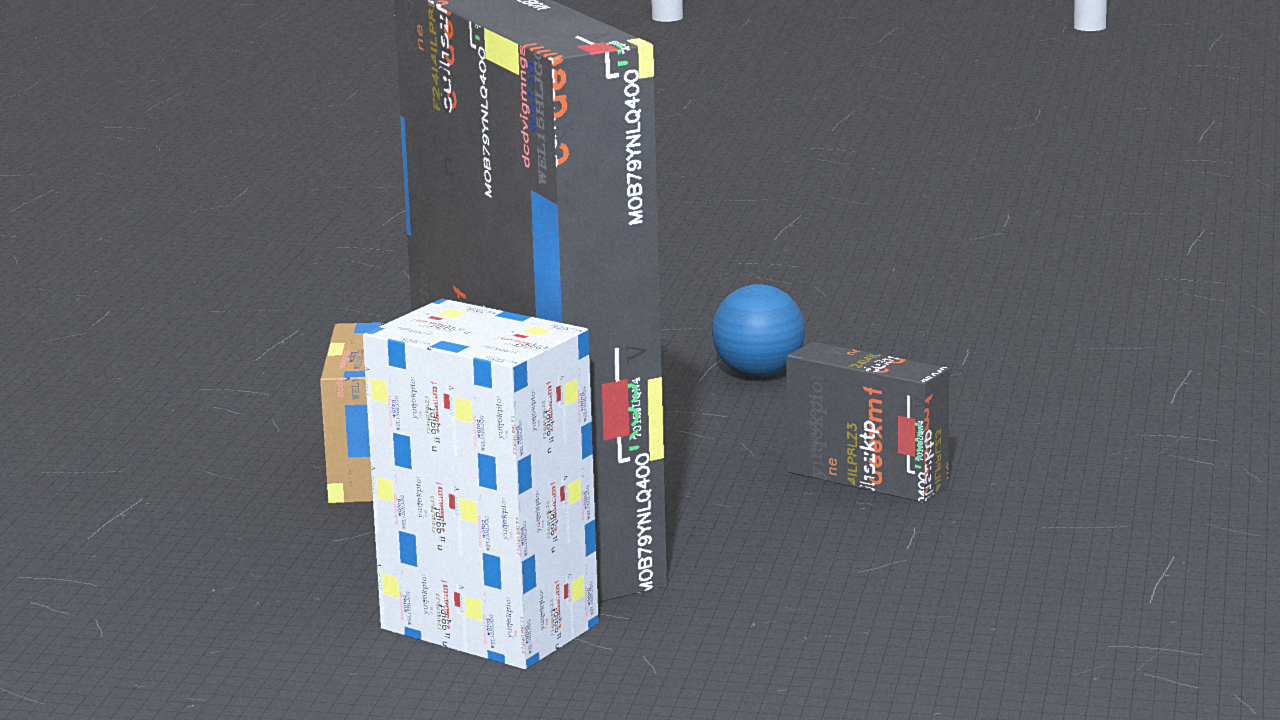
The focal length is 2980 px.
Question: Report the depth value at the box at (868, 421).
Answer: The scene depth at the box at (868, 421) is 163 centimeters.

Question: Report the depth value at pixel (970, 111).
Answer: The scene depth at pixel (970, 111) is 238 centimeters.

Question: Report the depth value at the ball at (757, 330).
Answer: The scene depth at the ball at (757, 330) is 179 centimeters.

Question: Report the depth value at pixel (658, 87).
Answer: The scene depth at pixel (658, 87) is 247 centimeters.

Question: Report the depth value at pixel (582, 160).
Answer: The scene depth at pixel (582, 160) is 144 centimeters.

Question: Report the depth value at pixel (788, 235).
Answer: The scene depth at pixel (788, 235) is 209 centimeters.

